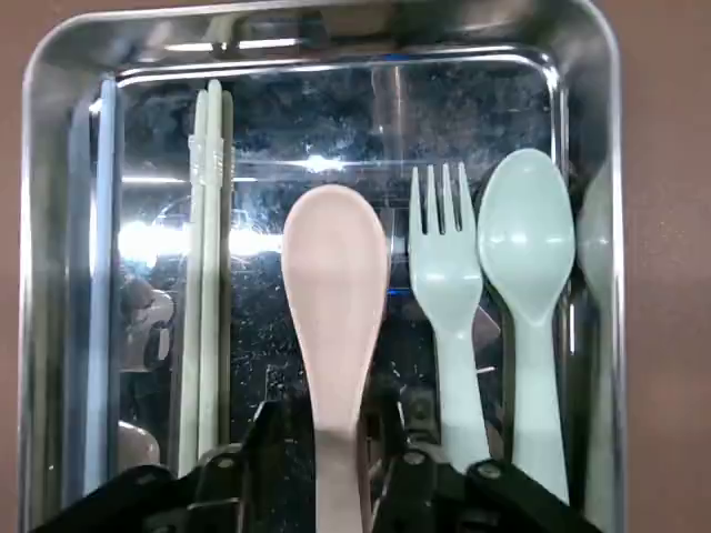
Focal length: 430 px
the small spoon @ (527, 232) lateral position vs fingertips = 6.6 cm to the right
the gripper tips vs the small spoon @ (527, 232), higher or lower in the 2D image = lower
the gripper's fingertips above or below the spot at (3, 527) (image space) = above
